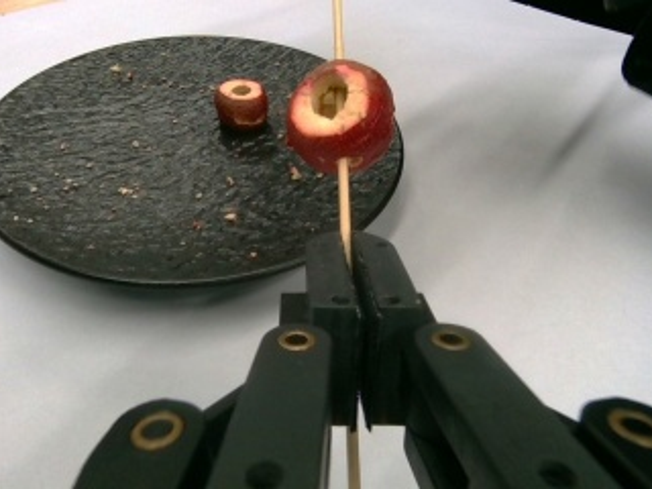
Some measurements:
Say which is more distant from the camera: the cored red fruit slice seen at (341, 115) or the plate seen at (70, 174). The plate is further.
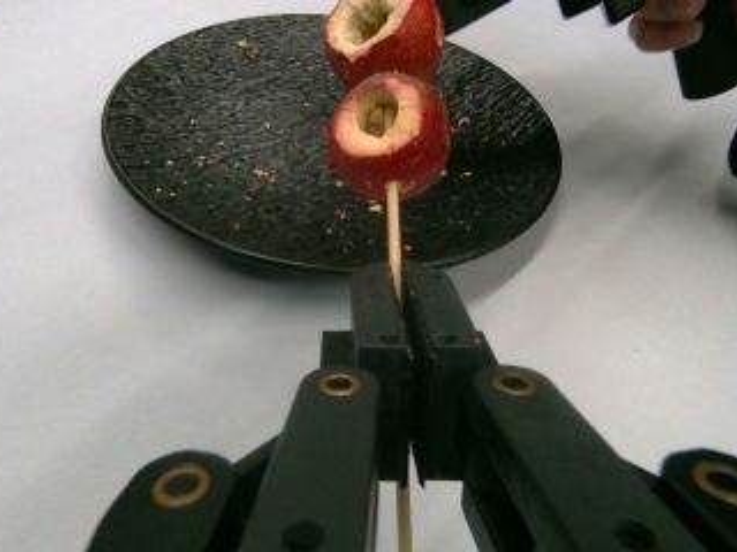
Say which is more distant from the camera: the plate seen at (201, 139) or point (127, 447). The plate seen at (201, 139) is further.
